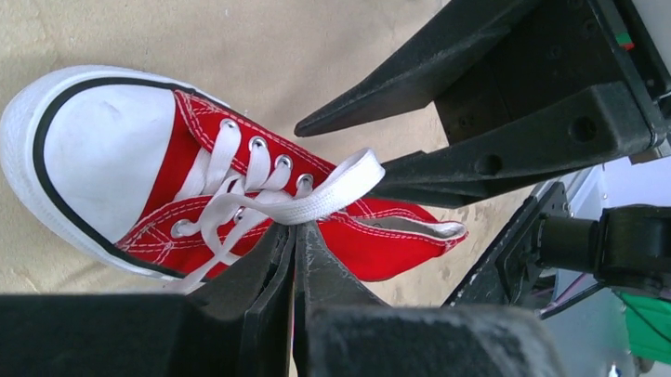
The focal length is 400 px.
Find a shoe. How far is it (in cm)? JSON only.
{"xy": [159, 181], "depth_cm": 16.3}
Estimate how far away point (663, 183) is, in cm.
62.8
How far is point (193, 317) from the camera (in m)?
0.04
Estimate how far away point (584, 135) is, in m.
0.12
